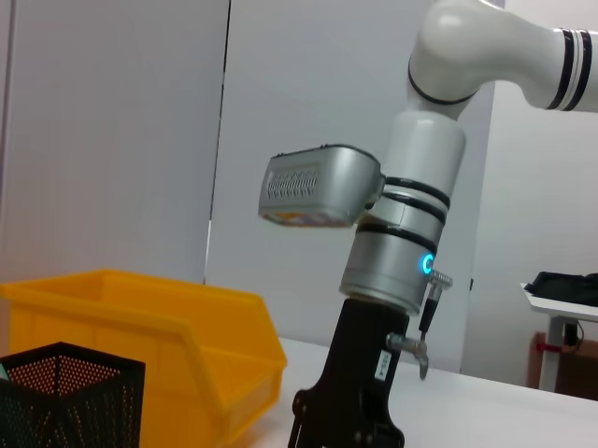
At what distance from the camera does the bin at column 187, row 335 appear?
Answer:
Around 0.426 m
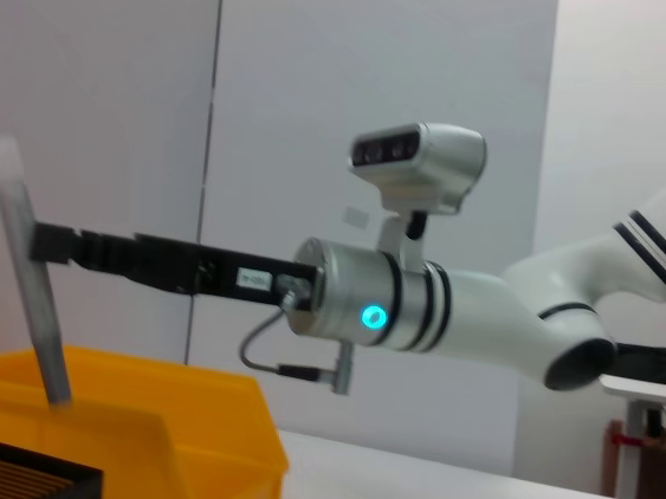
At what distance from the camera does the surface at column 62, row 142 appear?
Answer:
Around 0.651 m
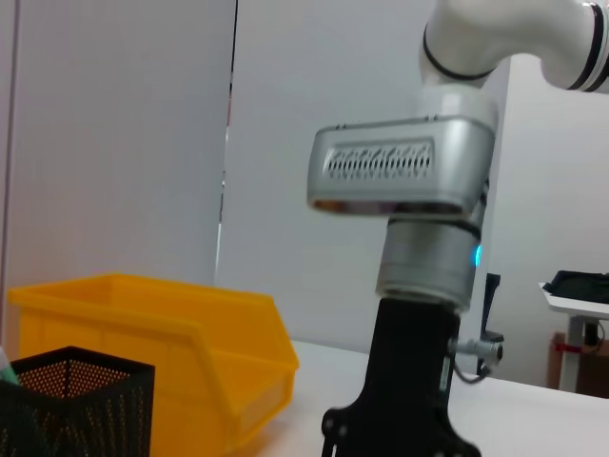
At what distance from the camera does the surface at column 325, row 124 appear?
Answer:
Around 0.863 m
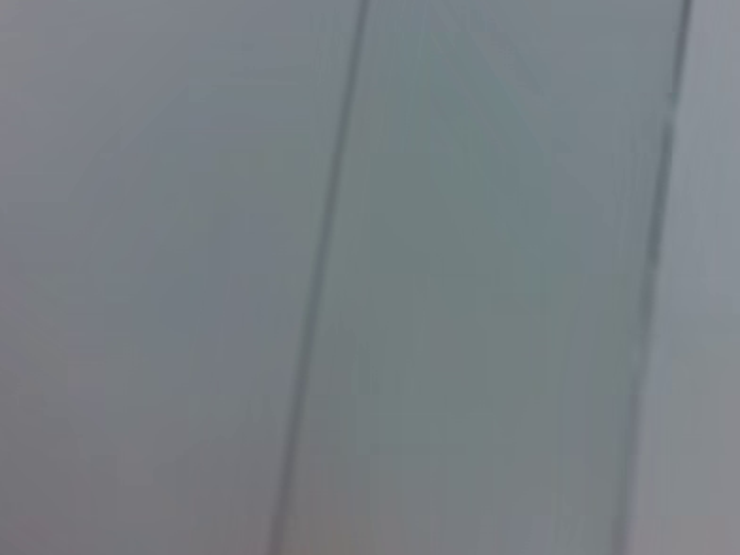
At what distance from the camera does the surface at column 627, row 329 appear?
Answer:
Around 0.927 m
